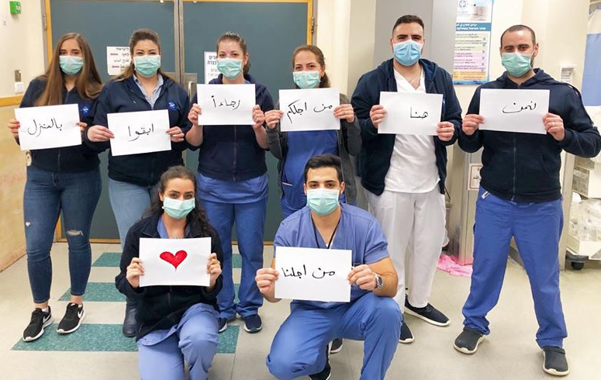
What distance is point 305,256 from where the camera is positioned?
212cm

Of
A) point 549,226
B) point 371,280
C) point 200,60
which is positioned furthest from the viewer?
point 200,60

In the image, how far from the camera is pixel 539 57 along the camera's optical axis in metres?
3.78

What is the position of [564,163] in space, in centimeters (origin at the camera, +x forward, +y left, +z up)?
(387, -187, 19)

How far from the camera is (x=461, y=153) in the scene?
4152mm

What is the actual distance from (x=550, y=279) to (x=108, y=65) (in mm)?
3439

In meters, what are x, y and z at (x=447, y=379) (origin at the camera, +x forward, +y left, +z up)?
(2.57, -0.69, -0.89)

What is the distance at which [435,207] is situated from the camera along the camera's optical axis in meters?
2.87

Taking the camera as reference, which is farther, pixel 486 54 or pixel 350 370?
pixel 486 54

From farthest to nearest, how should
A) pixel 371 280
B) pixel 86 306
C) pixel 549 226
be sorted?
1. pixel 86 306
2. pixel 549 226
3. pixel 371 280

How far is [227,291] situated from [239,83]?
3.72 ft

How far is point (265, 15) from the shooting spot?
4215 millimetres

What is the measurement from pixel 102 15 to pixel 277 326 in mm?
2722

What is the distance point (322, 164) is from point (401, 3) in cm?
146

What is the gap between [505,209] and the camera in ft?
8.63

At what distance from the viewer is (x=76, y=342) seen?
2.85 metres

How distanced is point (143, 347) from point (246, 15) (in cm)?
280

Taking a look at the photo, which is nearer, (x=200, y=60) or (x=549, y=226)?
(x=549, y=226)

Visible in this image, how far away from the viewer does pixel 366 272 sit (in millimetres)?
2070

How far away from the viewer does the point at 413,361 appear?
2729 mm

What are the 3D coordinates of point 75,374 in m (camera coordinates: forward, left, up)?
(2.55, 1.05, -0.86)

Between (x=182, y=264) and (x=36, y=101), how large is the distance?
1.28m

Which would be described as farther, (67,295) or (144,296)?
(67,295)
